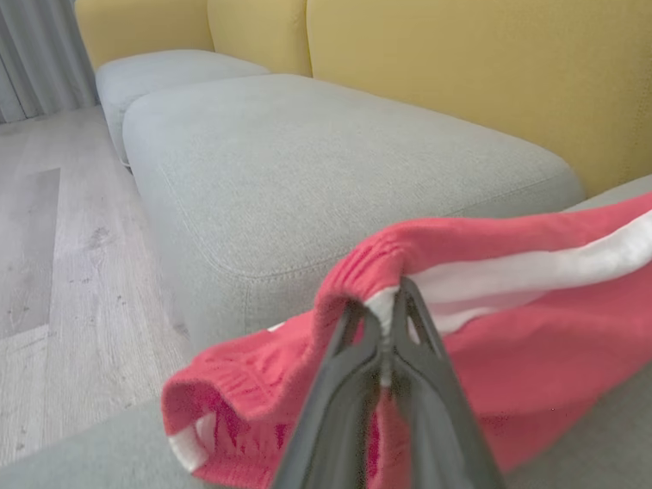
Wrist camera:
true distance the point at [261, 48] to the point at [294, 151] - 1.27m
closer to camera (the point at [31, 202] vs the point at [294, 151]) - The point at [294, 151]
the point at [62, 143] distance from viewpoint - 2.22m
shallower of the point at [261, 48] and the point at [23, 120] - The point at [261, 48]
